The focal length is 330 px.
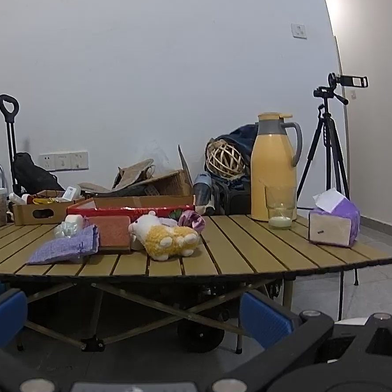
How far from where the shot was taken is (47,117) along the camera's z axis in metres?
1.480

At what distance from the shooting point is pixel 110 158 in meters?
1.540

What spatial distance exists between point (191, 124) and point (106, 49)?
575 mm

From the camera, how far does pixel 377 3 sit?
2210 millimetres

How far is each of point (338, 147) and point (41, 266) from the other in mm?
1262

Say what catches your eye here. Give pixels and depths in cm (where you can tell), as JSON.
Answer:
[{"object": "purple cloth pouch", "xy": [66, 247], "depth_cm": 55.5}, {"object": "tissue box", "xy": [334, 223], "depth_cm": 63.6}, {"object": "glass", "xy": [281, 208]}, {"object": "slatted wooden table", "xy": [257, 249], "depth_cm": 64.0}, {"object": "red tray", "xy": [130, 211]}, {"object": "yellow thermos", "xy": [273, 166], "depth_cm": 89.2}]

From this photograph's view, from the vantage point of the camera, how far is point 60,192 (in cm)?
123.3

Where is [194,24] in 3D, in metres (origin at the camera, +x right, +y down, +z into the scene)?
(0.024, -0.879, 1.519)

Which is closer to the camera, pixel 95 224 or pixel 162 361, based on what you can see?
pixel 95 224

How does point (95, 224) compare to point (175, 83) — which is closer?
point (95, 224)

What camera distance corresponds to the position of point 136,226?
62.3cm

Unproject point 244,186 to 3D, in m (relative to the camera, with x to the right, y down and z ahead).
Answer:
(0.210, -0.042, 1.395)

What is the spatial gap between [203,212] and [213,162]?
17.25 inches

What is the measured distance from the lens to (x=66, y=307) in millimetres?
652

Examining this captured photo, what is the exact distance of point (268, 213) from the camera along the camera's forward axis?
900 millimetres

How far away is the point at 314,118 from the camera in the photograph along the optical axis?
5.357ft

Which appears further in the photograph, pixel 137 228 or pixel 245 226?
pixel 245 226

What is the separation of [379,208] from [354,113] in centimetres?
90.3
